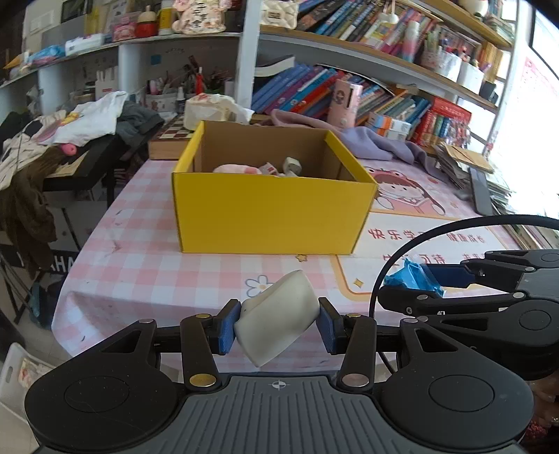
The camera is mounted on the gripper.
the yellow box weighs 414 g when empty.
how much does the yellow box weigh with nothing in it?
it weighs 414 g when empty.
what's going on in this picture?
a black gripper is holding a pale object in front of a table with a pink checked cloth and an open yellow box, with shelves full of books and knick-knacks behind.
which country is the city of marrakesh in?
morocco
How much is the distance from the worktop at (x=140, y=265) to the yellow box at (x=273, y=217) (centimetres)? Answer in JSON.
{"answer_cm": 18.4}
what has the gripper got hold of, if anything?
it's holding a pale, cream-white object with a faceted shape between its fingers.
